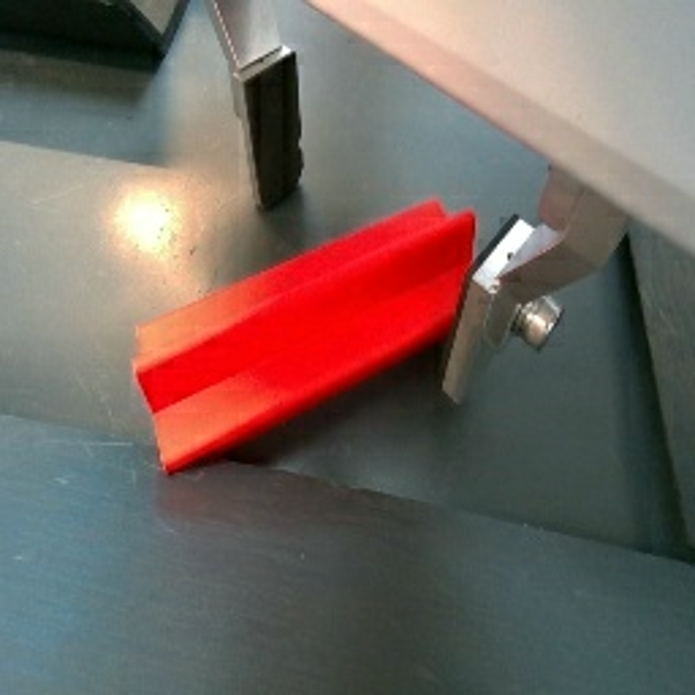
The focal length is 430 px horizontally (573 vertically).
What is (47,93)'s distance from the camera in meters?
0.190

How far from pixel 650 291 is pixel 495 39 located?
0.120 metres

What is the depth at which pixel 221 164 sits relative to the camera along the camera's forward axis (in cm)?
17.7

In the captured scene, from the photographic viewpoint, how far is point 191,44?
0.207 metres

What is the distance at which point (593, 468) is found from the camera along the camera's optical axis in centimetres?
13.3

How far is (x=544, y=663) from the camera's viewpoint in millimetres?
79

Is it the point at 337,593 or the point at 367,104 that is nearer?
the point at 337,593

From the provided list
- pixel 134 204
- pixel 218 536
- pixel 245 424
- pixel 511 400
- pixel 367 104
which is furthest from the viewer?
pixel 367 104

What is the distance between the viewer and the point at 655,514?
5.04 inches

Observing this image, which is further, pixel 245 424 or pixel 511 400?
pixel 511 400

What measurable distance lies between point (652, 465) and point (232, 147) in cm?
17.9

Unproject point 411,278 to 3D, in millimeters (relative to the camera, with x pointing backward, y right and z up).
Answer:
(-133, 22, 16)

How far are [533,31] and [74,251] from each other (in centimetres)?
16.1

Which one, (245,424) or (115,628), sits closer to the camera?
(115,628)

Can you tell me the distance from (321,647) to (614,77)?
0.268 ft

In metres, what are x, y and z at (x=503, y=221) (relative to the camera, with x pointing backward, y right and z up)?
(-0.170, 0.066, 0.038)

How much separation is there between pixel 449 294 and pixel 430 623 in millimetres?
75

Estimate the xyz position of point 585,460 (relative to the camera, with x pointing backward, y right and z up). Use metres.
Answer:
(-0.134, 0.078, -0.027)

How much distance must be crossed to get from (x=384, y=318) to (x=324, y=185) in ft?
0.219

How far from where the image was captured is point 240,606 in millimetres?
80

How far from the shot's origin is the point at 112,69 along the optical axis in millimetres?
198

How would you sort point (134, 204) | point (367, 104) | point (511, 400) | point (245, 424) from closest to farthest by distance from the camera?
point (245, 424)
point (511, 400)
point (134, 204)
point (367, 104)

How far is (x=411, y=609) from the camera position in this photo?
0.280ft
